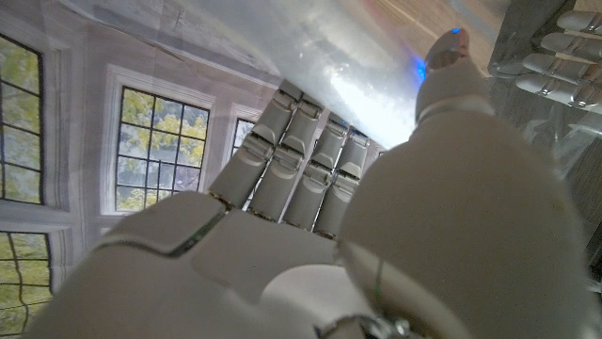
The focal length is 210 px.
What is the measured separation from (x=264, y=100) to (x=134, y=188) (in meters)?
0.36

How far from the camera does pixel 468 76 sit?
7.7 cm

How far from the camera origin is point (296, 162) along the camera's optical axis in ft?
0.35

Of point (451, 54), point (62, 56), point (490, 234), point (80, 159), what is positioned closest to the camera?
point (490, 234)

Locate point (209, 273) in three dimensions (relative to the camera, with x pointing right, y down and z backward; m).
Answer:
(-0.025, 0.023, -0.055)

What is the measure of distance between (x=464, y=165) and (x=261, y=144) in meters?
0.08

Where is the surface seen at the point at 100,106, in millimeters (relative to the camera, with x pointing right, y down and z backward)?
(-412, -130, -421)

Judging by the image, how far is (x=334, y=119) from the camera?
0.409 feet

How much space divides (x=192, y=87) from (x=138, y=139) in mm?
158

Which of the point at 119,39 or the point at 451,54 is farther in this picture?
the point at 119,39

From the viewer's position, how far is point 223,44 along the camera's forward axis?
47.4 centimetres

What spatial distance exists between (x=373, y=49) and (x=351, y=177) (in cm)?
5.9

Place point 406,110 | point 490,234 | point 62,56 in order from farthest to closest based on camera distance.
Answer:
point 62,56
point 406,110
point 490,234

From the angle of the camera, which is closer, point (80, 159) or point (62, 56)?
point (62, 56)

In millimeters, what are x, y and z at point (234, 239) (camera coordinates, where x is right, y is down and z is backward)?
(-21, 18, -63)

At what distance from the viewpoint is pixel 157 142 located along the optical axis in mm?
473

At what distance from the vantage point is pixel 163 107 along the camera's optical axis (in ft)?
1.50

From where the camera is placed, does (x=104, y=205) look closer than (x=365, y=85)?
No

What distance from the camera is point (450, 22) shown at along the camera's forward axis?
1.457ft

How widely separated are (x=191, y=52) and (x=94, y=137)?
25.8cm

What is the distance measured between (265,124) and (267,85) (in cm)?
47.4

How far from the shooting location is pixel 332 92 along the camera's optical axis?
110 mm

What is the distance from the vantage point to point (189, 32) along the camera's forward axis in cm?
44.4
